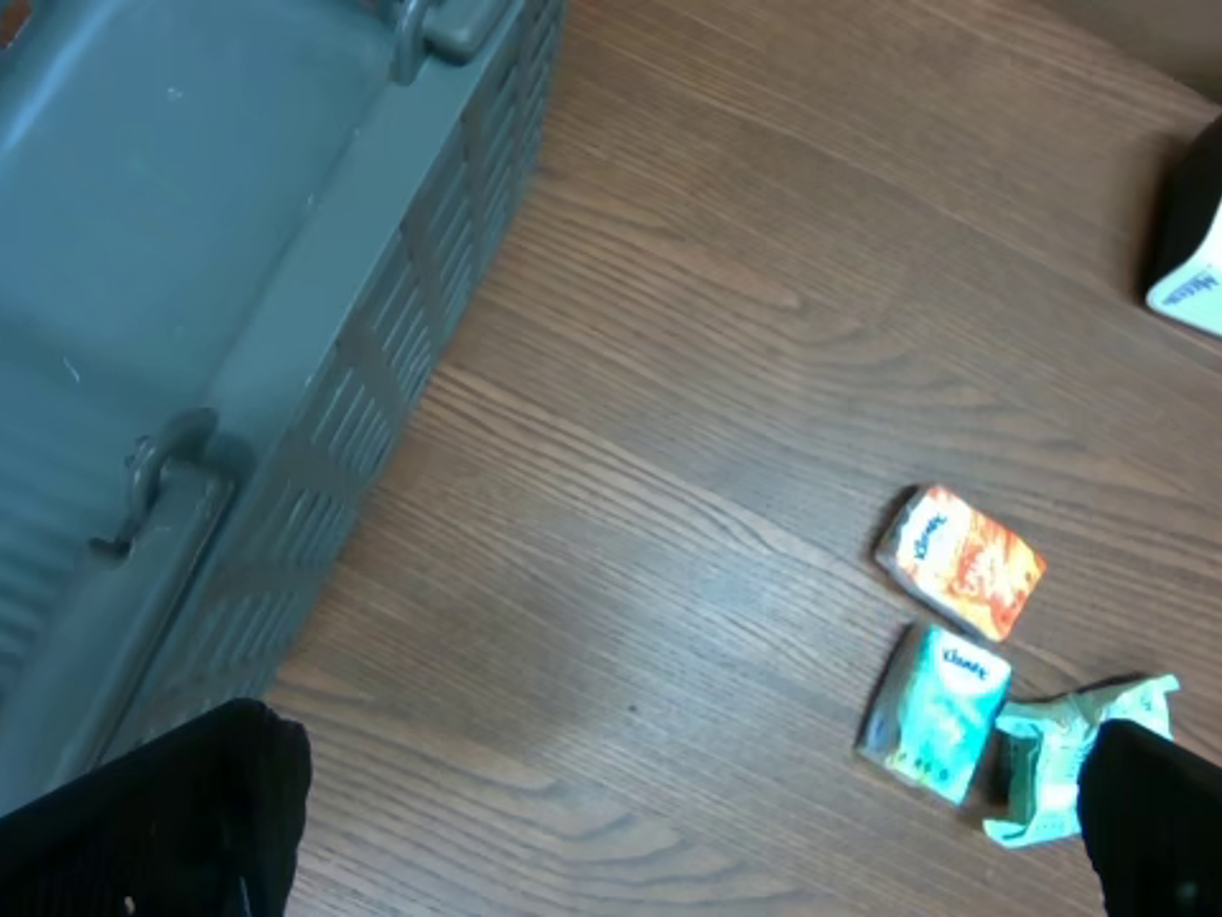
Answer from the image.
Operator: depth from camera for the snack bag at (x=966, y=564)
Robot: Approximately 16.6 in.
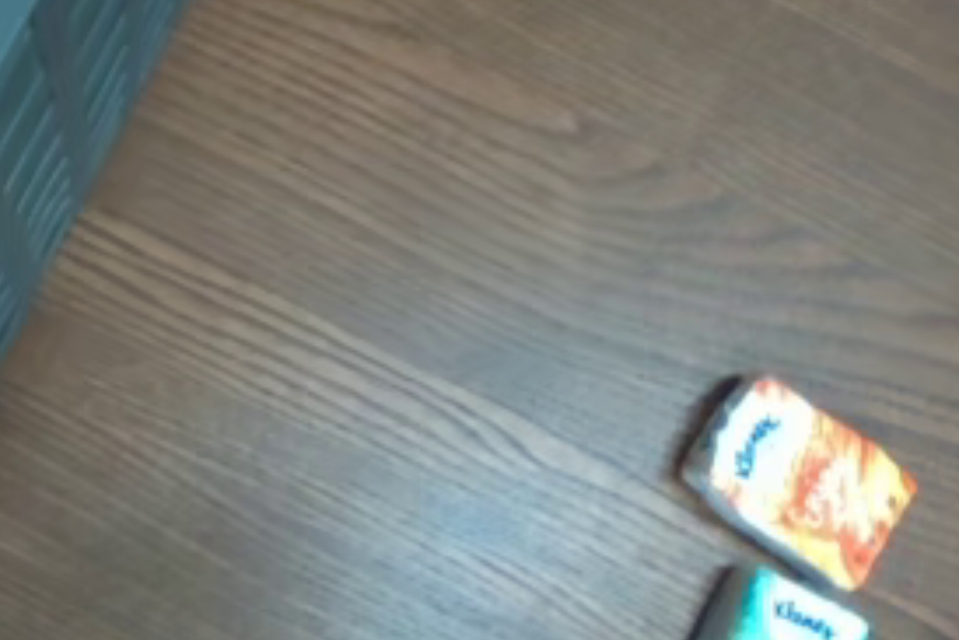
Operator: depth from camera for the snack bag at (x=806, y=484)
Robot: Approximately 16.6 in.
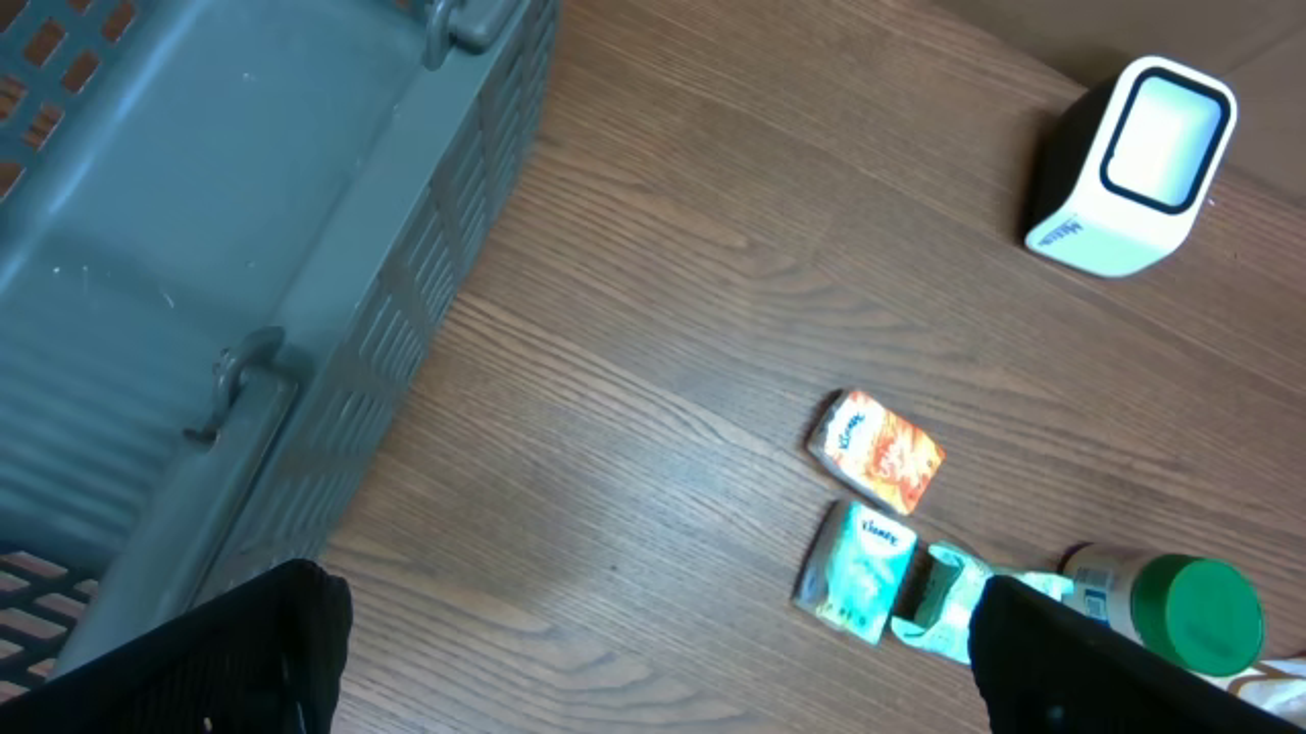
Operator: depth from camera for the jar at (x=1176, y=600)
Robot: Approximately 14.8 in.
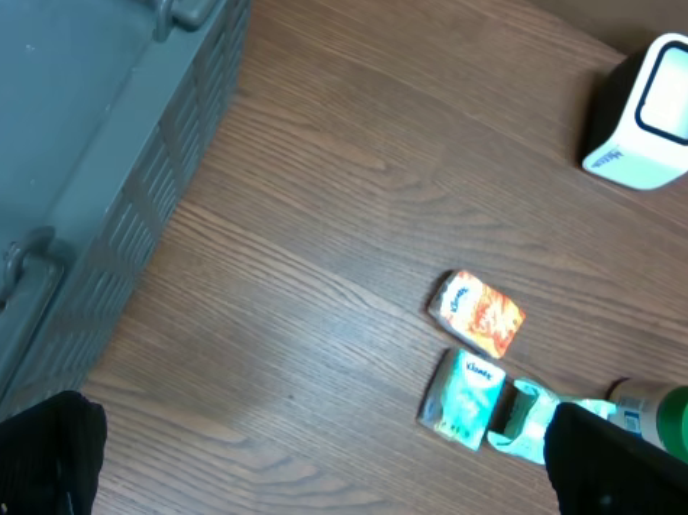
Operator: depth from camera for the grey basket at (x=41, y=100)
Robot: Approximately 15.5 in.
